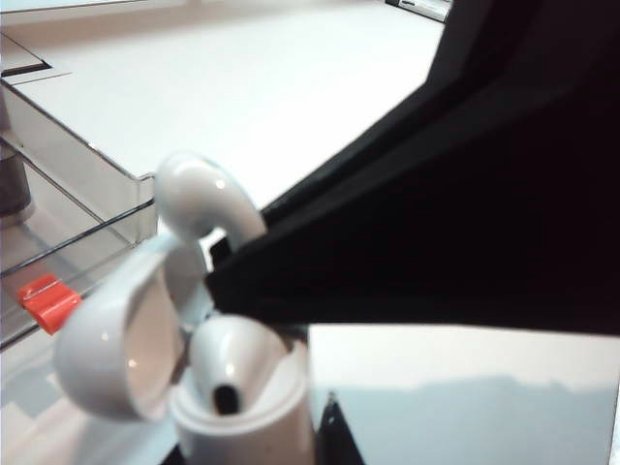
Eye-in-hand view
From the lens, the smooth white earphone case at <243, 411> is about 6.1 centimetres away.
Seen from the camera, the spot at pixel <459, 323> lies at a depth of 7.2 centimetres.
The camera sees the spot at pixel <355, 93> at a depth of 57.5 centimetres.
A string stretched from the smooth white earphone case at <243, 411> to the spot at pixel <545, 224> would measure 5.0 centimetres.
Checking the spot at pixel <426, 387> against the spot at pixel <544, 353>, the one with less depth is the spot at pixel <426, 387>.
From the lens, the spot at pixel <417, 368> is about 28.0 centimetres away.
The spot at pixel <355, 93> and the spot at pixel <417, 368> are 40.0 centimetres apart.
